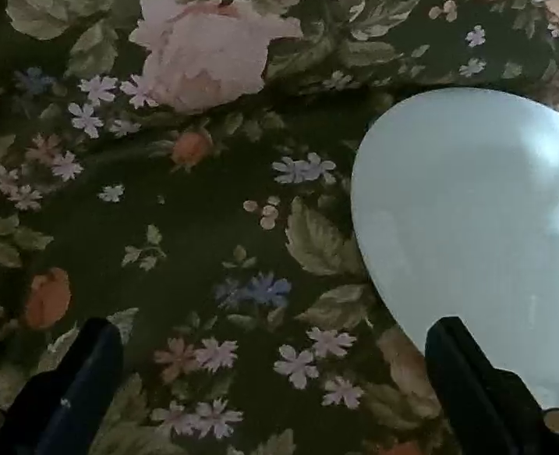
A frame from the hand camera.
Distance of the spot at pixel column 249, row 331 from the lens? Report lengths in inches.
The spot at pixel column 249, row 331 sits about 6.2 in away.
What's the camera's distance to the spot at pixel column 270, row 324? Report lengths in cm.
The spot at pixel column 270, row 324 sits about 16.1 cm away.
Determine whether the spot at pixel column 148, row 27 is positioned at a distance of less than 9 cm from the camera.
no
